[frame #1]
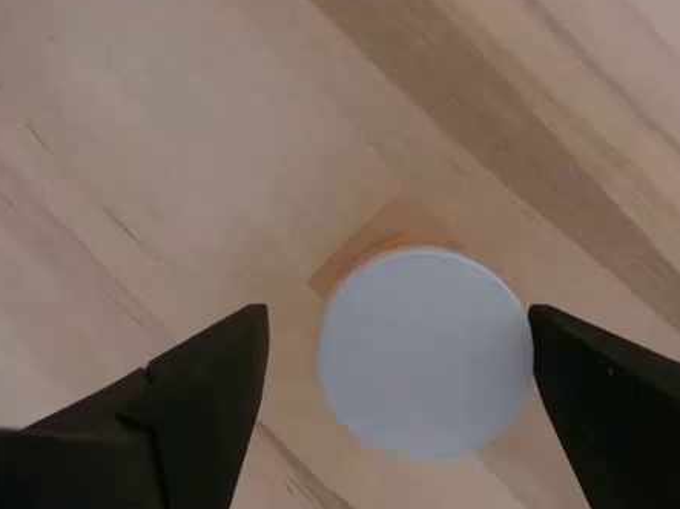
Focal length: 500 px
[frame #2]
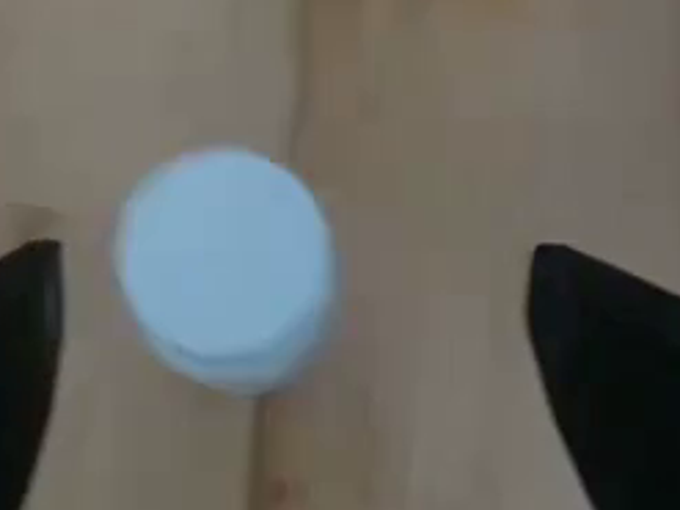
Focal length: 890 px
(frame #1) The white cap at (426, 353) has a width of 4.4 cm.
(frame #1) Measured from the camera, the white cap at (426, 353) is 10.2 cm away.
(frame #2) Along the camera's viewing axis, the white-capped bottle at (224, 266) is 18.3 cm out.
